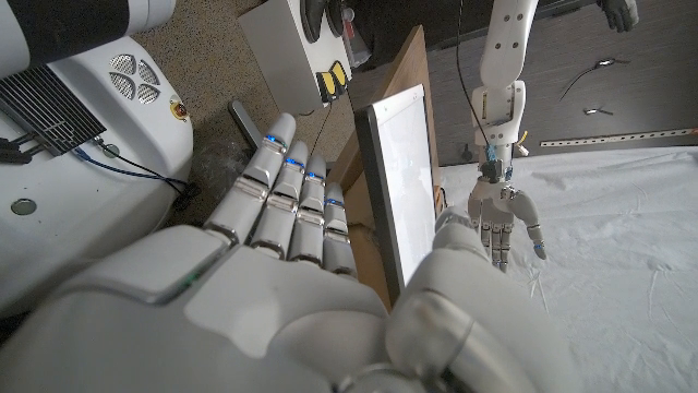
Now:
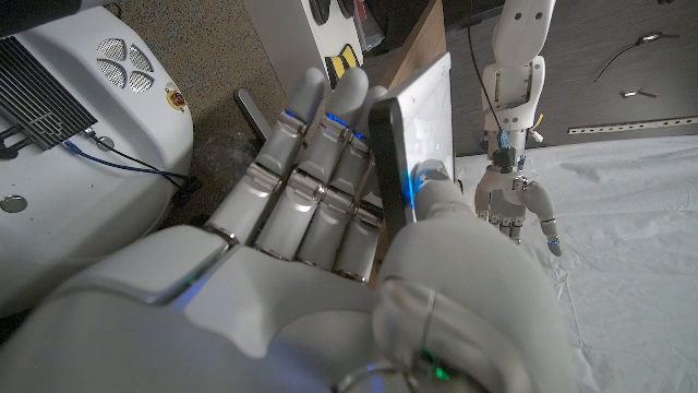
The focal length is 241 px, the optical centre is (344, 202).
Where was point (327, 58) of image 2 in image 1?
[318, 73]
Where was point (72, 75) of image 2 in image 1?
[84, 87]
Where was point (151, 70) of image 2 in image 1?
[157, 83]
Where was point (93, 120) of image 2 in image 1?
[102, 129]
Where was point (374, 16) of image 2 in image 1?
[361, 35]
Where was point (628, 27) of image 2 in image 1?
[587, 53]
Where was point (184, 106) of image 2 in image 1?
[186, 116]
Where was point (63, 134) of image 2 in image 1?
[75, 141]
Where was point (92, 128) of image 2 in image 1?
[100, 136]
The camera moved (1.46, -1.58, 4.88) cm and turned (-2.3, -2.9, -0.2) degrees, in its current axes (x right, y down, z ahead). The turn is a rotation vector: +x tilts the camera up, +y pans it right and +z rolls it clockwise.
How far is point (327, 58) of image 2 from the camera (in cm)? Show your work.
In image 1: (318, 73)
Lens distortion: small, but non-square pixels can throw off triangulation
Depth ≈ 118.6 cm
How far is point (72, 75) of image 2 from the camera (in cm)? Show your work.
In image 1: (84, 87)
Lens distortion: small, but non-square pixels can throw off triangulation
Depth ≈ 45.0 cm
